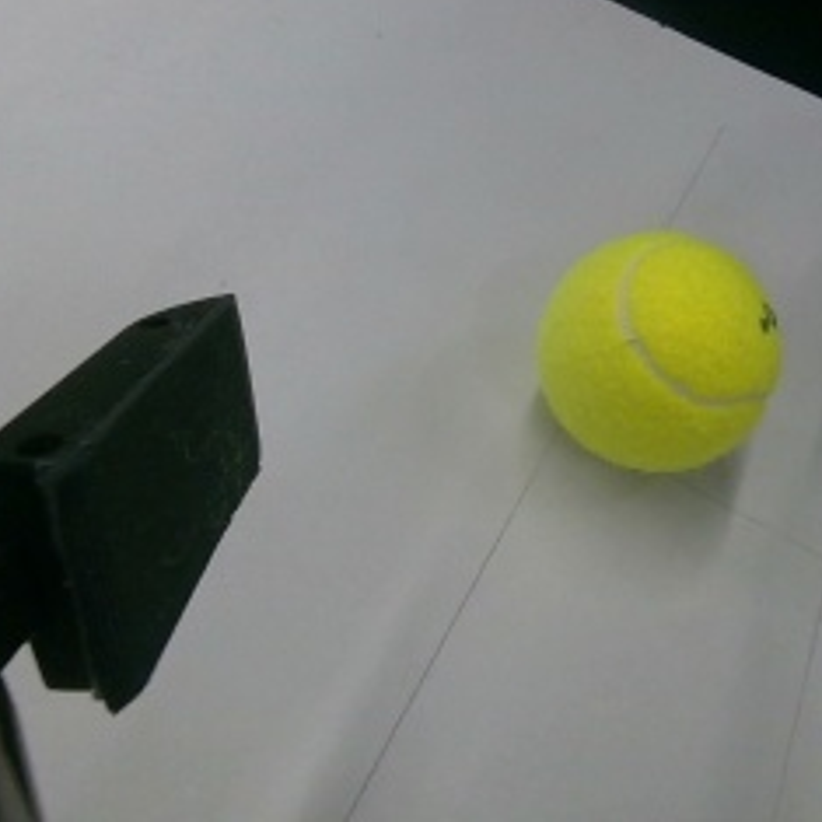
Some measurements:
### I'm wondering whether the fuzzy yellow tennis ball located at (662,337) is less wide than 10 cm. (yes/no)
yes

